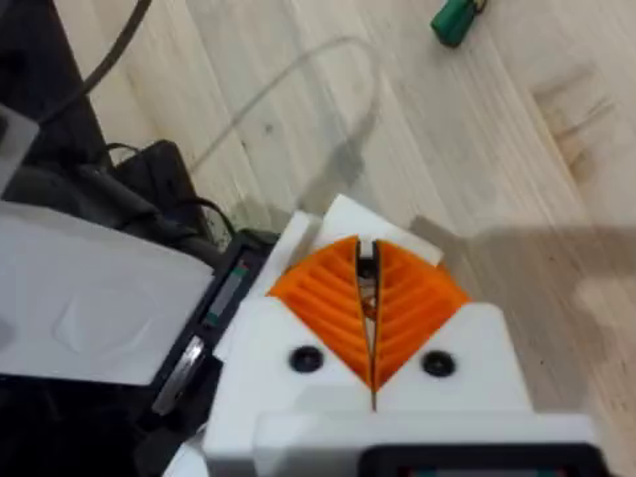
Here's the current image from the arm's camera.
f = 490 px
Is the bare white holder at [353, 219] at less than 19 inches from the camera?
Yes.
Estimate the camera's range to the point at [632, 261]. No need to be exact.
13 inches.
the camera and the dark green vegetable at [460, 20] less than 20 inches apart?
Yes.
